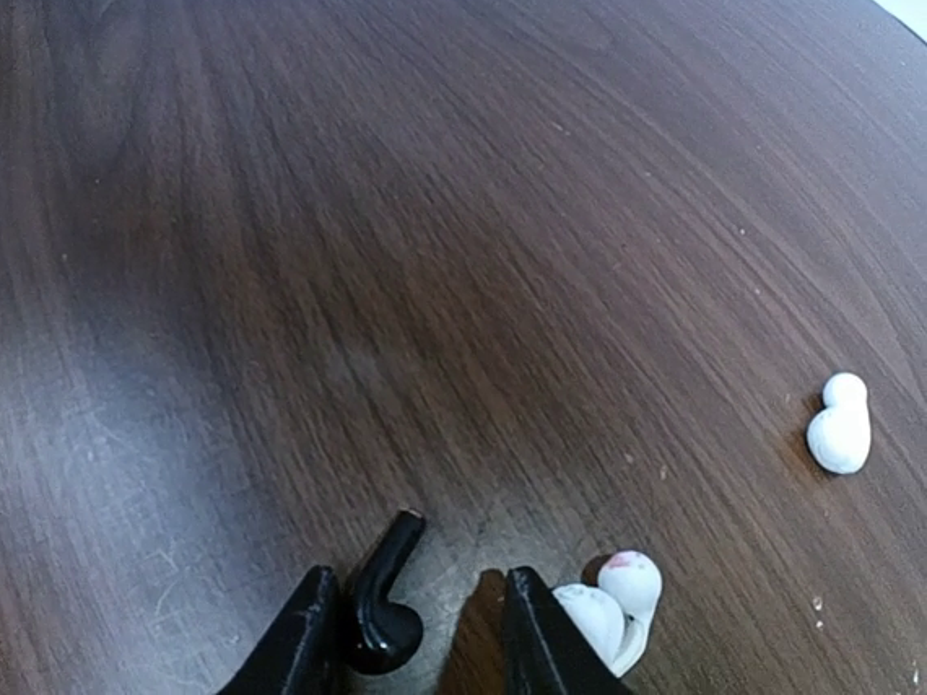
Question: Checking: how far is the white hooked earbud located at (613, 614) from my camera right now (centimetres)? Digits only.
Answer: 8.8

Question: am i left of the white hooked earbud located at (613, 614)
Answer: yes

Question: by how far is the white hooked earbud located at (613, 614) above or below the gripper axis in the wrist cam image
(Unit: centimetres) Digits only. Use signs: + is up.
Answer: -0.2

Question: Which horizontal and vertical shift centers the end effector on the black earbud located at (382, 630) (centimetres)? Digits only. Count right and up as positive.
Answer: [-0.7, -0.3]

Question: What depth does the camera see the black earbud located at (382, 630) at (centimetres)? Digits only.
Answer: 8.8

